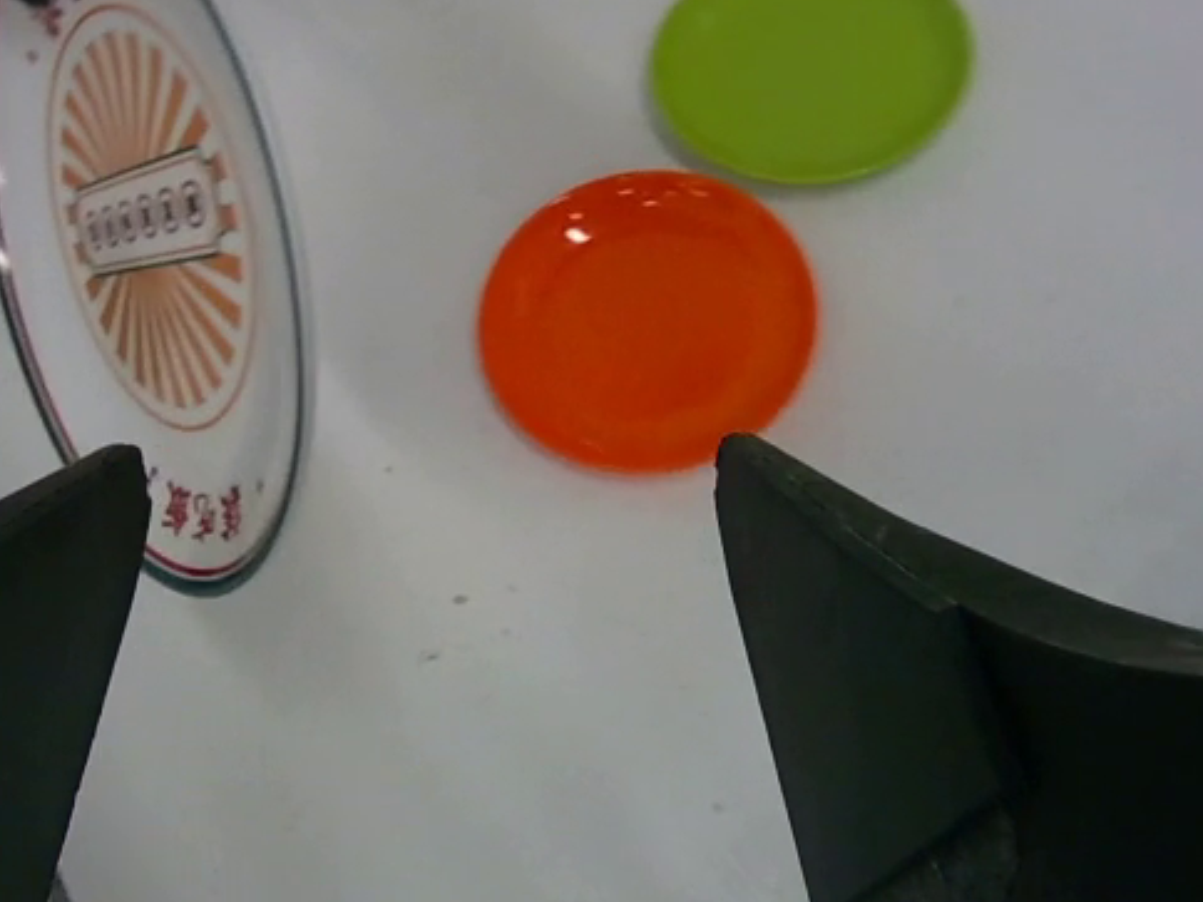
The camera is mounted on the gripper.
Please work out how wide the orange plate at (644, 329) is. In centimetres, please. 14.8
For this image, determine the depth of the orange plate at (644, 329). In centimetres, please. 44.6
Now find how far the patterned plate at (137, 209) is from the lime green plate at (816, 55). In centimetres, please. 36.7
